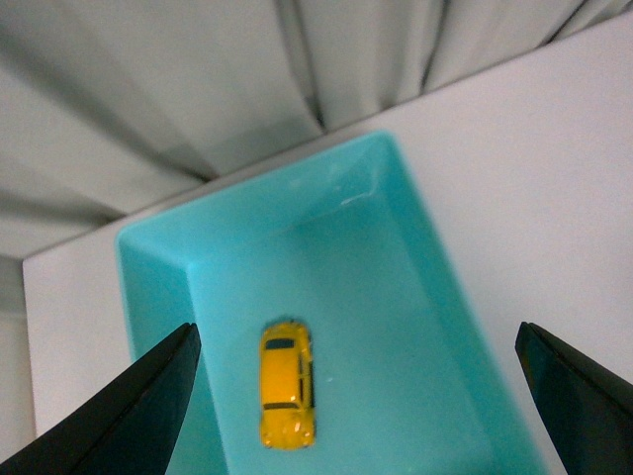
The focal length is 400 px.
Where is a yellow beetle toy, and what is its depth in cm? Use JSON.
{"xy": [288, 399], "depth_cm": 31.5}
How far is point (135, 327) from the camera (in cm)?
29.8
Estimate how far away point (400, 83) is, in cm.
38.5
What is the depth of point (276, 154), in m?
0.416
